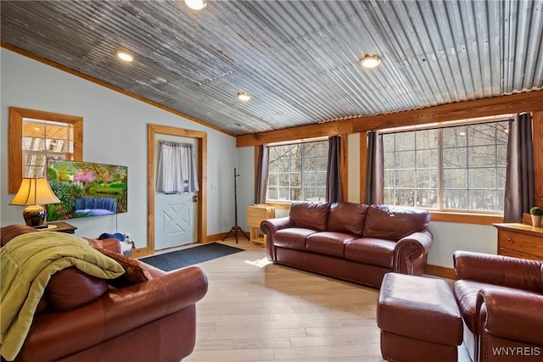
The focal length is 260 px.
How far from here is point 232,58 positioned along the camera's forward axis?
9.49 feet

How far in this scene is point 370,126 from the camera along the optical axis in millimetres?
3945

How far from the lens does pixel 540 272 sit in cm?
195

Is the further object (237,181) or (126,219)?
(237,181)

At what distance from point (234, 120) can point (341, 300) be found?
137 inches

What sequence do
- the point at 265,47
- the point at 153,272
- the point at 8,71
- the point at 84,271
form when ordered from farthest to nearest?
1. the point at 8,71
2. the point at 265,47
3. the point at 153,272
4. the point at 84,271

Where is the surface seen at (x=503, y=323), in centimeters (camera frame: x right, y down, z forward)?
(123, 76, 140)

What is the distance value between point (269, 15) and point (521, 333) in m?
2.67

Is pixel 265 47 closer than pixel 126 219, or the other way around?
pixel 265 47

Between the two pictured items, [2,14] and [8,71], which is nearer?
[2,14]

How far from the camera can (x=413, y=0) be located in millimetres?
1882

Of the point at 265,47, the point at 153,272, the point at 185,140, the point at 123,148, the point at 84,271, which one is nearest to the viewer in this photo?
the point at 84,271

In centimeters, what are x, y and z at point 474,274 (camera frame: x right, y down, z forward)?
(164, 75, 213)

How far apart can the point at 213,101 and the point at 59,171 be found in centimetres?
223

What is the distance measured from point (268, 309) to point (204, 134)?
12.0ft

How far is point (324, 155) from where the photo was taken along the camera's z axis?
4.69m

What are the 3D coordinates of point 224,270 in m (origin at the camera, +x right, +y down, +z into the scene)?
(-0.64, 1.23, 3.61)

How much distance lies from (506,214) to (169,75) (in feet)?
14.4

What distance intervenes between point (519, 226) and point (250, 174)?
4.21 meters

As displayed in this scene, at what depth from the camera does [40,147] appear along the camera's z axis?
349 centimetres

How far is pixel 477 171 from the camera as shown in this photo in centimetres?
332

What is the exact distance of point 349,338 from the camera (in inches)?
81.6

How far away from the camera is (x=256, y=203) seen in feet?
17.6
